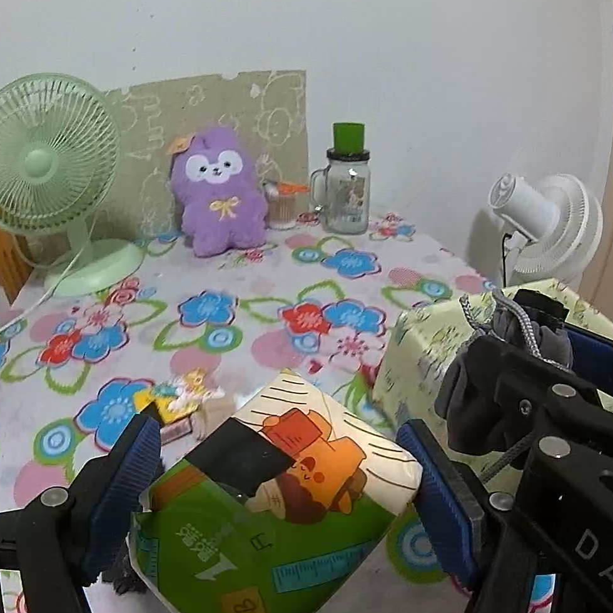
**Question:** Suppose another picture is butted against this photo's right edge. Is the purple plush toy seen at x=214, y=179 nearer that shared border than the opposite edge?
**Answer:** no

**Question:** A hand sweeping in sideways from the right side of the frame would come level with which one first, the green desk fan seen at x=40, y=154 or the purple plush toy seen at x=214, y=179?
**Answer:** the purple plush toy

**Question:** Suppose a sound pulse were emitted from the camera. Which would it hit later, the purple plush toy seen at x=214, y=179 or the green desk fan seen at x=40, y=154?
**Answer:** the purple plush toy

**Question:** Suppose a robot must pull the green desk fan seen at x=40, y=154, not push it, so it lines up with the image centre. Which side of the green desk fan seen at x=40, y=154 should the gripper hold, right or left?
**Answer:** right

